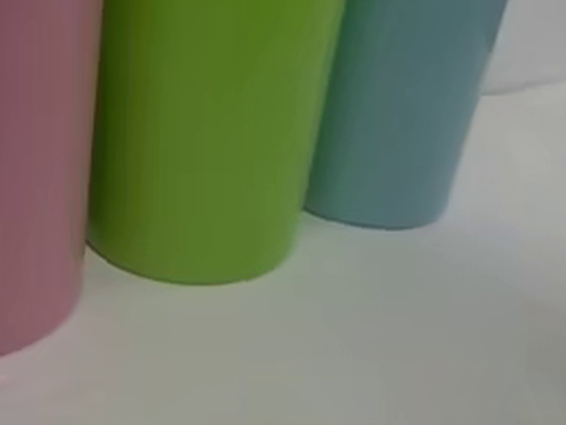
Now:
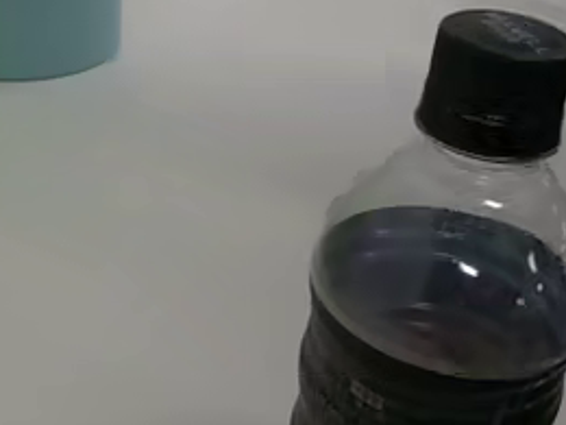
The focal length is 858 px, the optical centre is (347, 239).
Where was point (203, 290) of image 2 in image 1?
out of view
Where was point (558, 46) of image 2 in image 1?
out of view
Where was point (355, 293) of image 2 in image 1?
out of view
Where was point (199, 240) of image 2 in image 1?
[485, 411]
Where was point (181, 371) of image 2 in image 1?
out of view
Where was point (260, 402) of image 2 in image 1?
out of view
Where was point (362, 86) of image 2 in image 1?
out of view
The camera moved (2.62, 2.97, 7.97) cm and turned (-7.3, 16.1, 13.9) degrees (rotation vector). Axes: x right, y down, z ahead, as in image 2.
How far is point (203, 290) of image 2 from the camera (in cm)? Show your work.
Match in image 1: out of view, so can't triangulate
Depth ≈ 38.4 cm
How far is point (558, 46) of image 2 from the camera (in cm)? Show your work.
Match in image 1: out of view, so can't triangulate
Depth ≈ 17.3 cm
